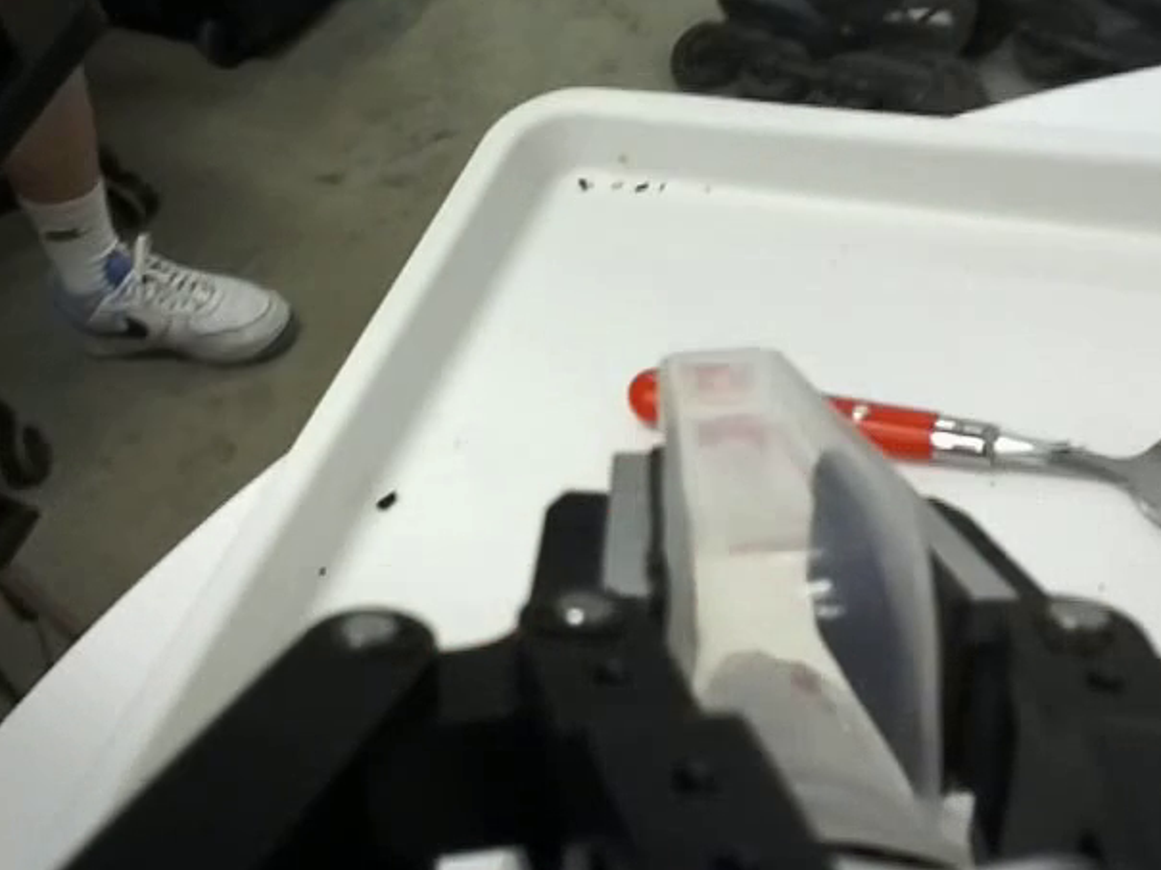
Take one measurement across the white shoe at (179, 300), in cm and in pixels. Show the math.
Physical size ≈ 27.9 cm
Edge pixels: (56, 291), (287, 308)
Size in the image = √((287 - 56)² + (308 - 291)²) = 232 px
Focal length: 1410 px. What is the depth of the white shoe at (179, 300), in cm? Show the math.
Depth = focal length · physical size / size in the image = 1410 · 27.9 / 232 = 169.6 cm
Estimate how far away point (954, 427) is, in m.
0.369
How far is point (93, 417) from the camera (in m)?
1.736
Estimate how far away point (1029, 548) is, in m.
0.349
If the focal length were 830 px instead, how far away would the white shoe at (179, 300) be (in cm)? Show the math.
Depth = focal length · physical size / size in the image = 830 · 27.9 / 232 = 99.8 cm
